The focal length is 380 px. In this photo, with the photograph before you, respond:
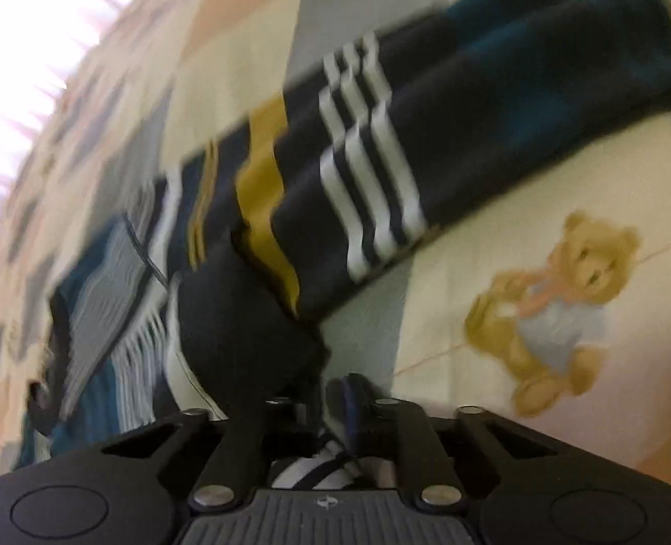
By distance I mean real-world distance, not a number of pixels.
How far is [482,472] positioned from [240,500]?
46 millimetres

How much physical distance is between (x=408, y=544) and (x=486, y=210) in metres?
0.12

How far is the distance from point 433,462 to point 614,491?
37 millimetres

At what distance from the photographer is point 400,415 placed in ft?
0.29

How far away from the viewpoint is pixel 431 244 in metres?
0.14

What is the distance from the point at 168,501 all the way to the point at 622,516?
7.6 cm

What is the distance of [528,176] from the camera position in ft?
0.41

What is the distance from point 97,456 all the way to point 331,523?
48mm

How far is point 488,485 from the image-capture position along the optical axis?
0.06 metres

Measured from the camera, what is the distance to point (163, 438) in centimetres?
7.6

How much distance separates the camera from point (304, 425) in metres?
0.09

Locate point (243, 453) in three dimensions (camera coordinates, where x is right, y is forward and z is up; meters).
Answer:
(-0.018, 0.067, -0.035)

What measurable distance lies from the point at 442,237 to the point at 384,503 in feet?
0.34

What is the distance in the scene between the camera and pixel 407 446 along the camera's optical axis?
0.233 ft

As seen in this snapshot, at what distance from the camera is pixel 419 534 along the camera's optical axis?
0.148 ft

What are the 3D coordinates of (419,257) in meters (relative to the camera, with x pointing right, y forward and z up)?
(0.031, 0.141, 0.006)

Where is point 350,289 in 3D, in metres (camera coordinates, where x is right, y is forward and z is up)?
(0.006, 0.148, -0.006)

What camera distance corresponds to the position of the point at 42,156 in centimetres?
69.2
